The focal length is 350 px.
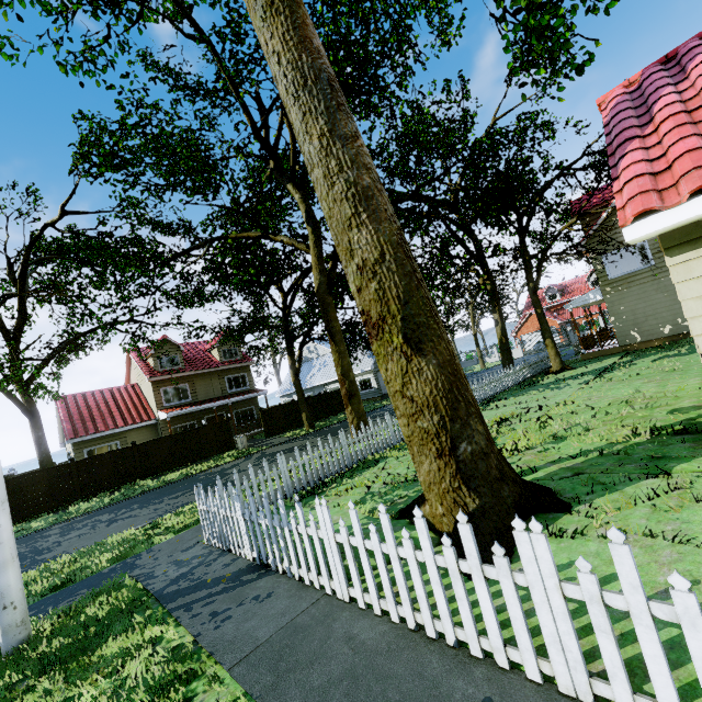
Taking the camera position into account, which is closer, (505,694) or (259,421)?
(505,694)

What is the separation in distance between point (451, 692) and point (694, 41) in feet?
34.1

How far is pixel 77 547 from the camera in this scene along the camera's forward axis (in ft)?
31.3

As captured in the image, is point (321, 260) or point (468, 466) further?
point (321, 260)

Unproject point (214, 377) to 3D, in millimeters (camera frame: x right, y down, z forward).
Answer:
(-11338, 2231, 29141)

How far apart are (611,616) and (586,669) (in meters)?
0.79

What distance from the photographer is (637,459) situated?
5176 millimetres

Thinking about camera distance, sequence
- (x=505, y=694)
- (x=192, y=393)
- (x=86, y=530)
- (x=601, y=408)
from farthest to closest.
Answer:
1. (x=192, y=393)
2. (x=86, y=530)
3. (x=601, y=408)
4. (x=505, y=694)

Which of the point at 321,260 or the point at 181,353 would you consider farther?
the point at 181,353

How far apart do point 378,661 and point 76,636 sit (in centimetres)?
451

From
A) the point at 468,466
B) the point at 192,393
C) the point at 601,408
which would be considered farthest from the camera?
the point at 192,393

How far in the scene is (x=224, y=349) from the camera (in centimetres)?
3034

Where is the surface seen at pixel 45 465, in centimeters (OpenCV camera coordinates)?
(-1698, 637, 1952)

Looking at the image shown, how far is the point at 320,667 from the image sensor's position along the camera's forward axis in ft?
9.93

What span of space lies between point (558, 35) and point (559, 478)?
1149 cm

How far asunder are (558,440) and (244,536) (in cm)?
611

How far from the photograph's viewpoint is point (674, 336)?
17.9m

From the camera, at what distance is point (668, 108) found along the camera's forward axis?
5508 mm

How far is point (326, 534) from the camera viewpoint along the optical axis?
3969mm

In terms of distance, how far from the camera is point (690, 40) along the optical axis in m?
6.37

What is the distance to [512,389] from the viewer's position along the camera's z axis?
16.7 meters

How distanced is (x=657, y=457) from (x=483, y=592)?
13.8 ft

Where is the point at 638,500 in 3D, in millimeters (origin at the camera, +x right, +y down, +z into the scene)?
(3381, 1758, 4121)
